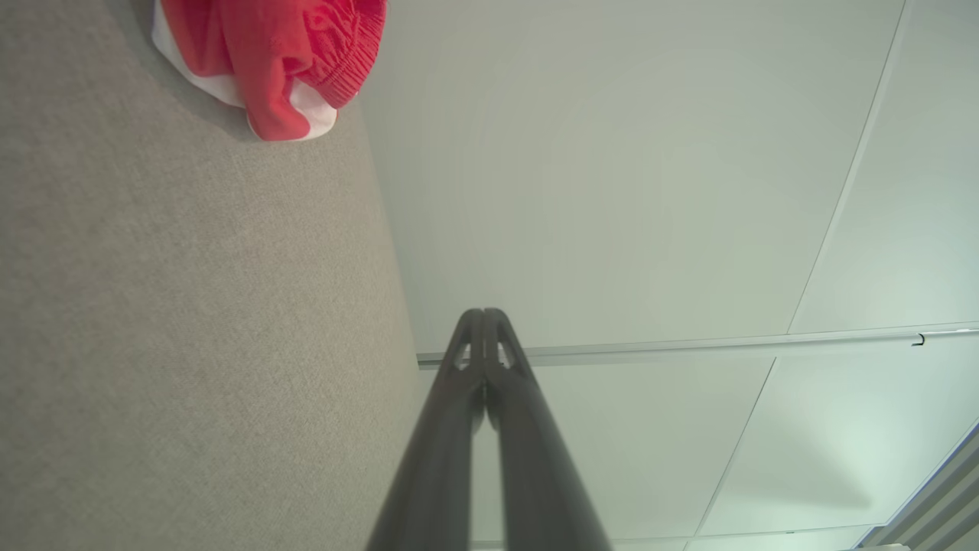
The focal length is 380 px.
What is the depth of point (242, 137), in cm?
19.5
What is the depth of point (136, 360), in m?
0.139
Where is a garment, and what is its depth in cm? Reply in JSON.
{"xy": [277, 54], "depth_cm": 14.3}
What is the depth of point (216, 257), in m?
0.177
